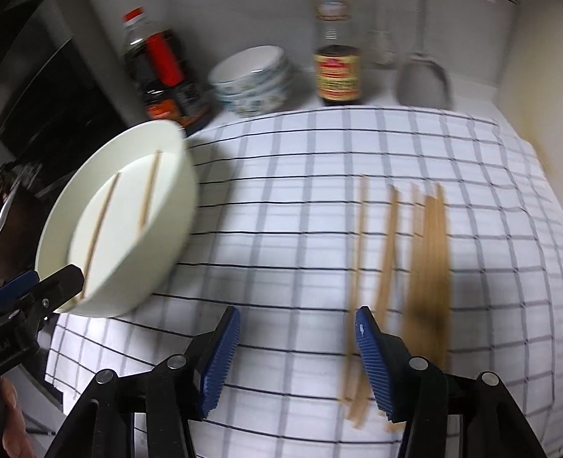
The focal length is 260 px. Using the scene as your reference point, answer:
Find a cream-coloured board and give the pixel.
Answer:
(562, 96)

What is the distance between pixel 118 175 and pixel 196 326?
12.07 inches

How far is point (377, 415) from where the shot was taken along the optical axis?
15.5 cm

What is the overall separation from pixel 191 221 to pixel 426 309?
260mm

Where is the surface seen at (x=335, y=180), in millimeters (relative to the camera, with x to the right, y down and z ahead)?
(62, -57, 290)

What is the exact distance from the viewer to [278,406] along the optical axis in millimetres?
178

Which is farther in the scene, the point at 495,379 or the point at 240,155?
the point at 240,155

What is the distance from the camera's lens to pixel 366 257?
0.767ft

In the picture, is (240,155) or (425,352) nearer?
(425,352)

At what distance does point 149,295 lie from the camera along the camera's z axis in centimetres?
26.1

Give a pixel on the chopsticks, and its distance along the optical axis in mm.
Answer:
(421, 262), 216 mm

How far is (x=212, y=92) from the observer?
44.2cm

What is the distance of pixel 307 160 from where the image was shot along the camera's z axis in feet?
1.034

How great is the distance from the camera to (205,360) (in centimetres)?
7.5

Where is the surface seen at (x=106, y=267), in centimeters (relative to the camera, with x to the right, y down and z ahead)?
(-22.8, 4.3, 27.2)

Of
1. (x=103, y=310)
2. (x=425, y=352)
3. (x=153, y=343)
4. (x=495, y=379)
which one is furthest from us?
(x=153, y=343)

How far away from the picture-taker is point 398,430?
0.142 metres

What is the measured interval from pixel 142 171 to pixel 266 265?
263mm

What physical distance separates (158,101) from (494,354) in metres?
0.547
